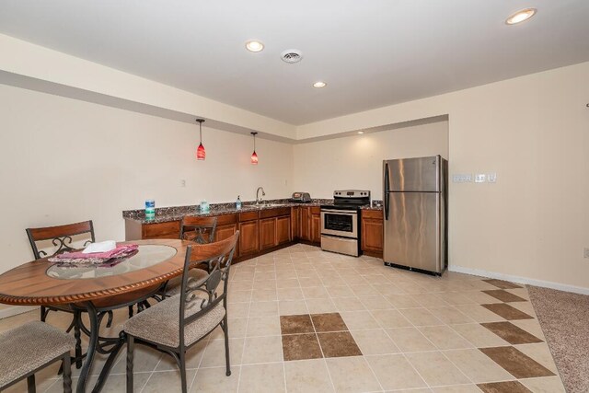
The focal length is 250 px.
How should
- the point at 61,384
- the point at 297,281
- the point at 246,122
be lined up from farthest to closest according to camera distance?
the point at 246,122 → the point at 297,281 → the point at 61,384

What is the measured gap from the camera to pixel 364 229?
4281 millimetres

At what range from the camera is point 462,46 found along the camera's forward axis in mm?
2354

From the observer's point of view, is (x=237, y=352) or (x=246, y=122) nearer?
(x=237, y=352)

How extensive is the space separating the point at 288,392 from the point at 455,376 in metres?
1.09

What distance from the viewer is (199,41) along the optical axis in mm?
2219

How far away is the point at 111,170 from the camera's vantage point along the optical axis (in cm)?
310

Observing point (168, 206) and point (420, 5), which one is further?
point (168, 206)

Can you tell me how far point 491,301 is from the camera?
103 inches

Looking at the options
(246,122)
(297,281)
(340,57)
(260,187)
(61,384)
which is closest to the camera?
(61,384)

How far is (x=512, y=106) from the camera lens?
10.2 feet

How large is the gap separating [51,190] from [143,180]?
3.01ft

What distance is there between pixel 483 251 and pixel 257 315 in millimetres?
3082

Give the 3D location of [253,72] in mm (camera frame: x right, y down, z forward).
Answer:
(-463, -1405, 2797)

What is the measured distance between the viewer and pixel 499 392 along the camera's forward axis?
58.4 inches

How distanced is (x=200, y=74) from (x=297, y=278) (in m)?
2.80

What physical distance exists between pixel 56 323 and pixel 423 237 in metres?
4.16

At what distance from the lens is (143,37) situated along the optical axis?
7.05 feet

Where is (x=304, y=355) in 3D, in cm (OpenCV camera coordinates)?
(7, 119, 185)

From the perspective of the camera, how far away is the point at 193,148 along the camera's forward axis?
400 cm

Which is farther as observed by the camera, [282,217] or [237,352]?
[282,217]

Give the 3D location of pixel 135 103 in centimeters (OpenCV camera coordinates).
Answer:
(-190, -111, 296)

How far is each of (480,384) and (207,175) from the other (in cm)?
405
